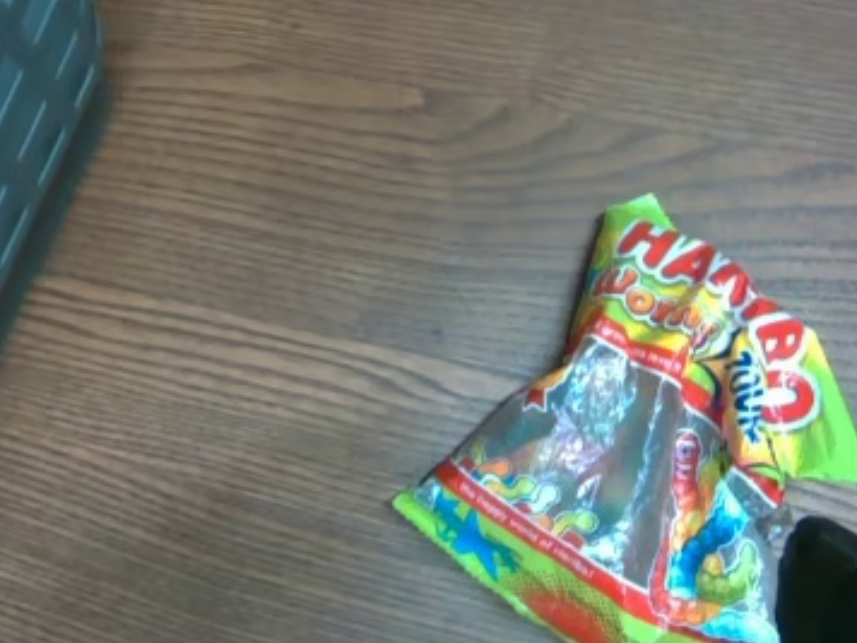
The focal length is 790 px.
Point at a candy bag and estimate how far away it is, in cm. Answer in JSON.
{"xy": [603, 502], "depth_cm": 26.5}
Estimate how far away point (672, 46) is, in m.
0.358
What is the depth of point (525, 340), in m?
0.322
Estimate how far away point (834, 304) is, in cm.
31.4
